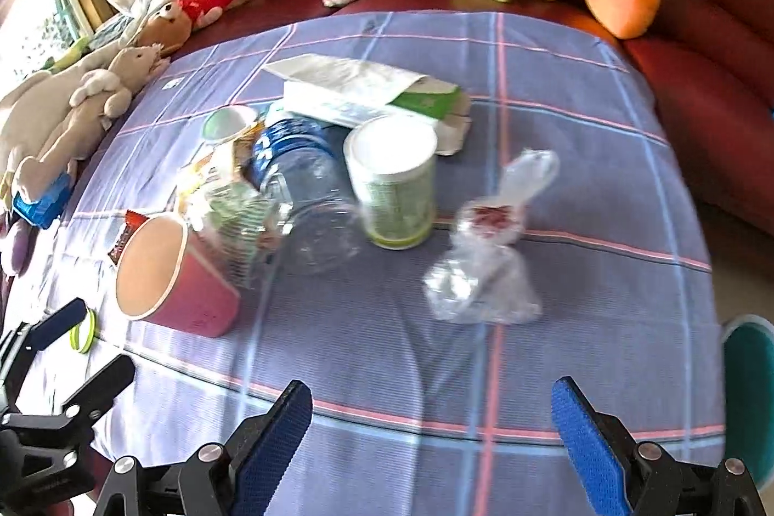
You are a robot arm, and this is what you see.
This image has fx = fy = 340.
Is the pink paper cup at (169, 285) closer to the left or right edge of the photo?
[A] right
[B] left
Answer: B
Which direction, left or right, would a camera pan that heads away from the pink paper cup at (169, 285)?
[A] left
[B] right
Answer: B
